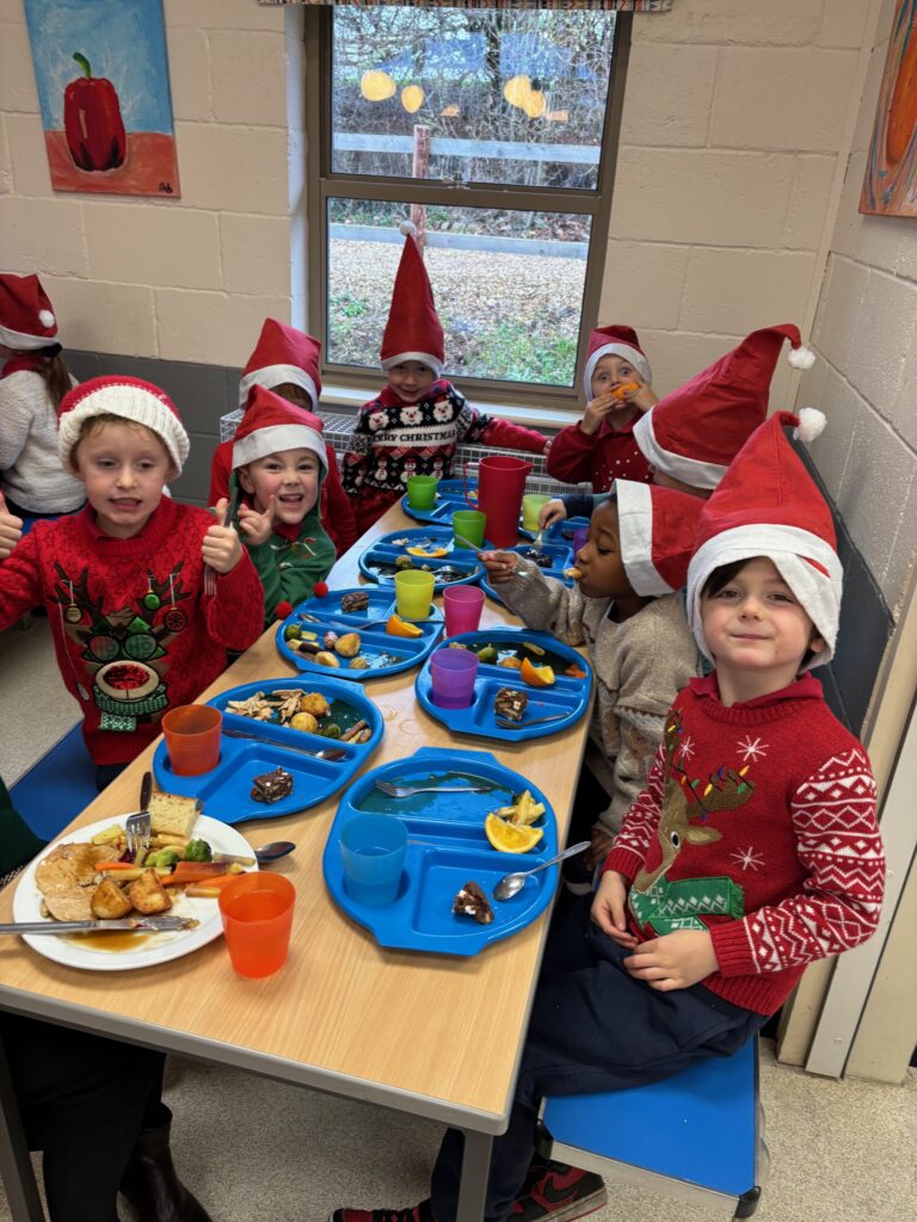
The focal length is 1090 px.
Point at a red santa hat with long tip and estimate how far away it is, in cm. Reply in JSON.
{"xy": [773, 526], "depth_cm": 127.5}
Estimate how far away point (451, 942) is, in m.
1.140
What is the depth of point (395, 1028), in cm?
106.9
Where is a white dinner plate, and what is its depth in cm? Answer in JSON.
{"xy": [145, 948], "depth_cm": 112.9}
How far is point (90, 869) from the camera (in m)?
1.204
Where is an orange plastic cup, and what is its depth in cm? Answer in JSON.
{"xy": [257, 921], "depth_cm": 108.9}
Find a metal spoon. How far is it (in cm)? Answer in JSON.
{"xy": [521, 875], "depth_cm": 122.9}
